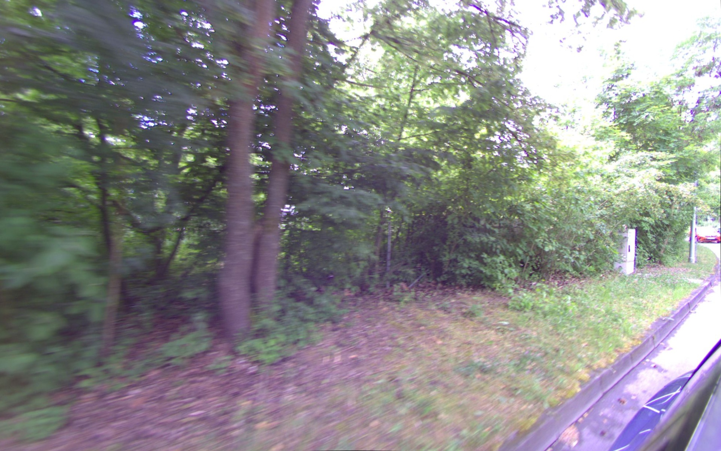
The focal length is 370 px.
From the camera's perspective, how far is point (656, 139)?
11061 millimetres

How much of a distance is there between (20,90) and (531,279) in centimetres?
719

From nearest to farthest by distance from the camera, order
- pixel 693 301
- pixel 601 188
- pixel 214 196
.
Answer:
pixel 214 196
pixel 693 301
pixel 601 188

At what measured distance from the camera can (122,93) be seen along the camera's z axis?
2061mm

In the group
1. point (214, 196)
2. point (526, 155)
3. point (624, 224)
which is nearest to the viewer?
point (214, 196)

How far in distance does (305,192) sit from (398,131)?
3.58 ft

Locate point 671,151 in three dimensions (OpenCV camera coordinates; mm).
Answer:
(9152, -1942, 10814)

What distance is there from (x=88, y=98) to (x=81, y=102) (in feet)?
0.70

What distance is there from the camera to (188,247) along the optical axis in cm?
396

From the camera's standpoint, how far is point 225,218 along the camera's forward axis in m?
4.81

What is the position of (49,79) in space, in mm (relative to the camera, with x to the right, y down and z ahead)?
(-2048, -911, 2489)

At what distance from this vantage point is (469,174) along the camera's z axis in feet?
20.3

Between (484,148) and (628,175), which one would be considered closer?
(484,148)

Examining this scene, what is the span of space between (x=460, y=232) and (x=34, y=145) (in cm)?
596

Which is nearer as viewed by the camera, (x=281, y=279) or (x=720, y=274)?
(x=281, y=279)

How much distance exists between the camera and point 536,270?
7318 mm

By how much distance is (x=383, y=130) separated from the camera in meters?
3.64

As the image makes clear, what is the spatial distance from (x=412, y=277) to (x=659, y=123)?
9.59 meters

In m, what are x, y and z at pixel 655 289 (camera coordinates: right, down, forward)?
(5.61, 1.23, 6.97)

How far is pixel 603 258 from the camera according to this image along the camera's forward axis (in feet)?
30.6

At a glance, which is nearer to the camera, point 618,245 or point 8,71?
point 8,71

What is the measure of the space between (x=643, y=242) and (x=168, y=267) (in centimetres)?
1277

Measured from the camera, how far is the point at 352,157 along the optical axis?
432 centimetres
